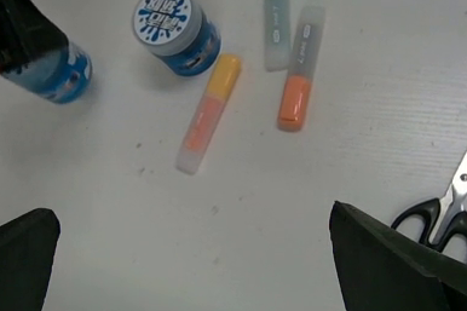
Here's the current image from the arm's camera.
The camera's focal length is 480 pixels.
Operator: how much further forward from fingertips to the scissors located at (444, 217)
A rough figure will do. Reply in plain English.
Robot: The scissors located at (444, 217) lie ahead of the gripper tips, along the gripper axis, by 12cm.
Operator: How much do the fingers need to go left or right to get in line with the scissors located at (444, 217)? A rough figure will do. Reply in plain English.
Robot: Centering the tool tip on the scissors located at (444, 217) calls for a sideways translation of 19cm to the right.
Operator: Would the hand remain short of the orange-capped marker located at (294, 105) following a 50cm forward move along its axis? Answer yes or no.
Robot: No
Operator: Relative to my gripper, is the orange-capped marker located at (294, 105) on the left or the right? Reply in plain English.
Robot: For alignment with the orange-capped marker located at (294, 105), the direction of travel is right.
